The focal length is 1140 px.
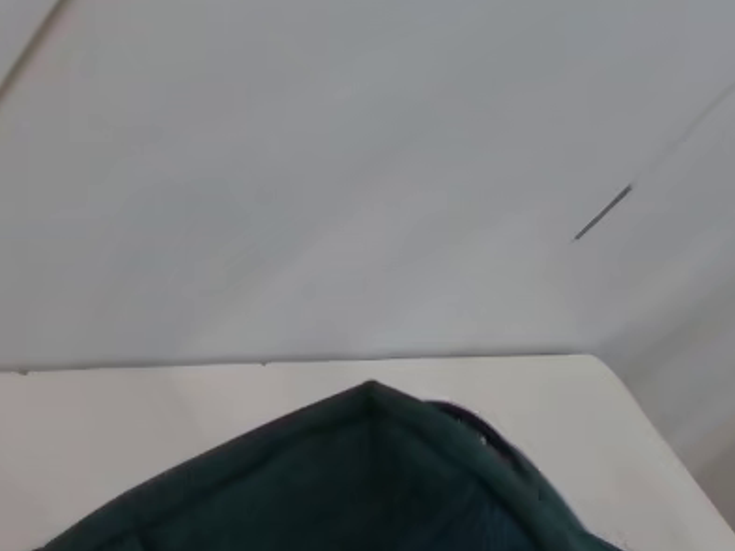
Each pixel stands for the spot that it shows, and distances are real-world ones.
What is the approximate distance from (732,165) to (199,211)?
0.38 metres

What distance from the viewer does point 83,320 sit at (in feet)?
1.42

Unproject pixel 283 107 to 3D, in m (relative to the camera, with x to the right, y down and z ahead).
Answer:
(-0.028, -0.057, 0.387)

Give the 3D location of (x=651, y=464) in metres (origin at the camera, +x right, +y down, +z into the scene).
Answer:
(0.199, 0.133, 0.787)

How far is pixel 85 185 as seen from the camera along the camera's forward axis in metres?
0.37

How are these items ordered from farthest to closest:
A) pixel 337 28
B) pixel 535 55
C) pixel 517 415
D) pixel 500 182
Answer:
pixel 517 415 → pixel 500 182 → pixel 535 55 → pixel 337 28

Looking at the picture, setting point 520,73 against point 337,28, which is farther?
point 520,73

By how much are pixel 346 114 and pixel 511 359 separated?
0.36 metres

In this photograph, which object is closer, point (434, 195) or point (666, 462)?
point (434, 195)

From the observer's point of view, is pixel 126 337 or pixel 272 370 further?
pixel 272 370

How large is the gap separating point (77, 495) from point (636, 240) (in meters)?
0.40

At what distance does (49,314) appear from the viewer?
0.42m

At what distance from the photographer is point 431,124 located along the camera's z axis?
1.465ft

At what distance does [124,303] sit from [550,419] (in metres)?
0.36

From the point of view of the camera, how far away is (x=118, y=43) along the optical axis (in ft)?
1.06

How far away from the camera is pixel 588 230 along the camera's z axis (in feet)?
2.07

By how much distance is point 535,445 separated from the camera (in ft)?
2.24

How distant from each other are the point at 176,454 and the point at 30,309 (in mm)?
92

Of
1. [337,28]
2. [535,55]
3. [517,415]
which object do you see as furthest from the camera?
[517,415]

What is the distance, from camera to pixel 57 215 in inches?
14.68

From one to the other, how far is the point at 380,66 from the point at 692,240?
1.368 ft

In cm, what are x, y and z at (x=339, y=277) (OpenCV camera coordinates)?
(-1.3, 0.1, 51.5)

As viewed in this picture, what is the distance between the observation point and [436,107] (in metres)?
0.44
